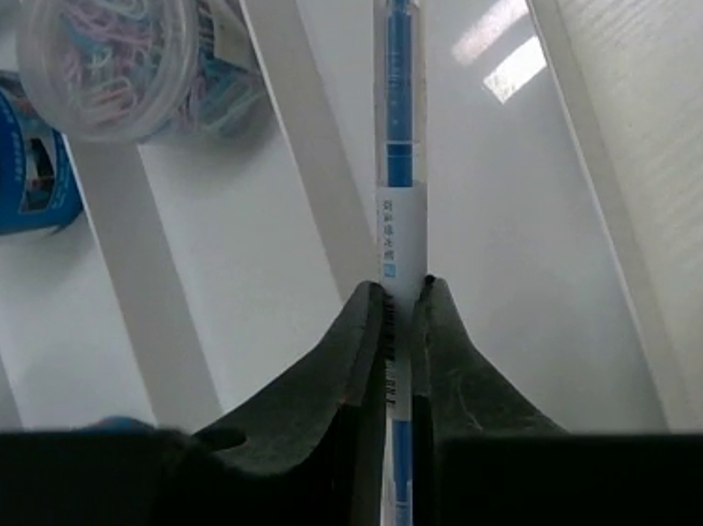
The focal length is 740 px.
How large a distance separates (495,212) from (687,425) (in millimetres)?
81

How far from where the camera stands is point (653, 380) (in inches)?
7.48

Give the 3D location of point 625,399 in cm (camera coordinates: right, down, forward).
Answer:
(8.0, 4.0, 21.3)

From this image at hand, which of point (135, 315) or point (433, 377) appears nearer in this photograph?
point (433, 377)

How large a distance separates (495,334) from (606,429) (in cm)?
4.3

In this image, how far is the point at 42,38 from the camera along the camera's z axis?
8.78 inches

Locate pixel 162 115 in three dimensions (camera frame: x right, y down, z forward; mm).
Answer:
(-53, -42, 214)

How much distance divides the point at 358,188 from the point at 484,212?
0.140 feet

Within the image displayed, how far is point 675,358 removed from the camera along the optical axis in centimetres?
20.6

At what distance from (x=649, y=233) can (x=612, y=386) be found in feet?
0.153

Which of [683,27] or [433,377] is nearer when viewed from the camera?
[433,377]

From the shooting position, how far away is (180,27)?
0.208 meters

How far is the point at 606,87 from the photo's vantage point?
20.3cm

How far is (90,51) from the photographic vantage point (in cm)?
21.8

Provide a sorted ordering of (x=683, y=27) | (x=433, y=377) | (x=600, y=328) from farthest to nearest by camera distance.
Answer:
(x=600, y=328)
(x=683, y=27)
(x=433, y=377)

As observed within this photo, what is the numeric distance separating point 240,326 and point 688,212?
15.5 centimetres

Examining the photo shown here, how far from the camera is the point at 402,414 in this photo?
0.126 metres

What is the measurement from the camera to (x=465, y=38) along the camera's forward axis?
8.52 inches

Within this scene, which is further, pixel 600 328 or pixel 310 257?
pixel 310 257

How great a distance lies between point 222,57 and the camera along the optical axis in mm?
220

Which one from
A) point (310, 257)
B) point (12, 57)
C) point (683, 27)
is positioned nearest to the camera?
point (683, 27)

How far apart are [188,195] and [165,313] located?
0.042 metres

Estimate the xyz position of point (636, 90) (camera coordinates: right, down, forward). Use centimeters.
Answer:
(8.0, -4.8, 19.9)
